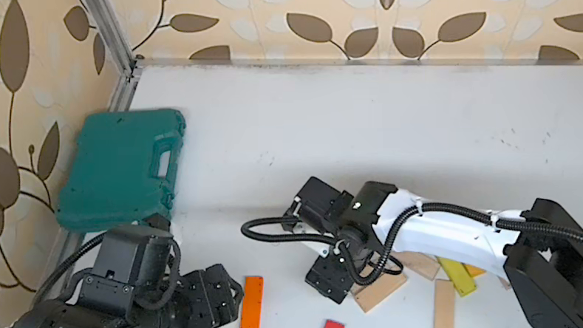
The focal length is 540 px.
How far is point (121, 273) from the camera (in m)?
0.494
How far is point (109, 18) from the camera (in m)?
1.156
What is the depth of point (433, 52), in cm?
124.2
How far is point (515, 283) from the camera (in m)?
0.512
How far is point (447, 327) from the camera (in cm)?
85.8
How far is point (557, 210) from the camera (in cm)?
54.9
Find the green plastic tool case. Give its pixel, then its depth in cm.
(123, 169), 100.1 cm
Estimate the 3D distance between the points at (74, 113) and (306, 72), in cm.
47.7
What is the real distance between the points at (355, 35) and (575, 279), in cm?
78.0
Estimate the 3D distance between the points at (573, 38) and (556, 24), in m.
0.053
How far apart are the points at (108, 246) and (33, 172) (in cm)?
53.7
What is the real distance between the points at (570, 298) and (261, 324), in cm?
52.8
